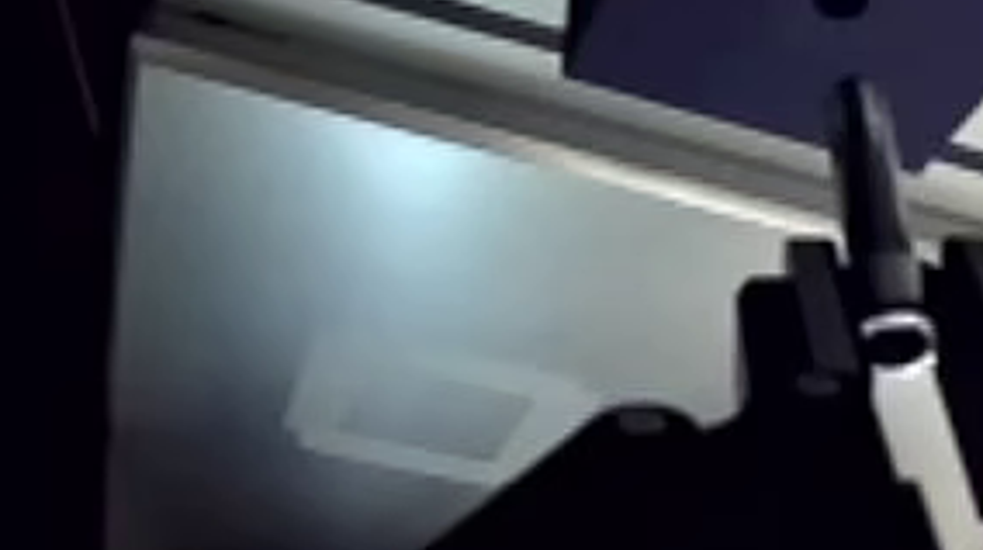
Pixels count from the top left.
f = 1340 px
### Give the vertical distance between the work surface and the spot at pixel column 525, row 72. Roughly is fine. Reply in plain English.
Its height is 0 centimeters.

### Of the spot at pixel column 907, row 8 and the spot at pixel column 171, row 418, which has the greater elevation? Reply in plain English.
It's the spot at pixel column 907, row 8.

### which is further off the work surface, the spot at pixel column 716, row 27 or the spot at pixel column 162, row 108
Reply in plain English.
The spot at pixel column 716, row 27 is higher.

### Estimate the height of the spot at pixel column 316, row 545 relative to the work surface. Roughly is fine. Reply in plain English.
It's 2 centimeters up.

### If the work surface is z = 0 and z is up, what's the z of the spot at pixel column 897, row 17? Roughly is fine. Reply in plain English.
It's 7 centimeters up.

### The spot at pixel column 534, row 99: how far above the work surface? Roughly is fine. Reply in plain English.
Its height is 0 centimeters.

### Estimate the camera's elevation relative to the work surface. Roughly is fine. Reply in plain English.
The camera is at 23 centimeters.

